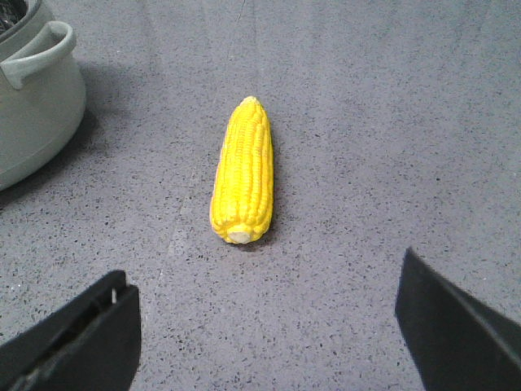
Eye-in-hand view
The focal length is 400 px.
Carrying the corn at <241, 207> to the pot at <42, 85> means a horizontal move to the left in the frame.
The vertical direction in the picture that takes the corn at <241, 207> to the pot at <42, 85> is up.
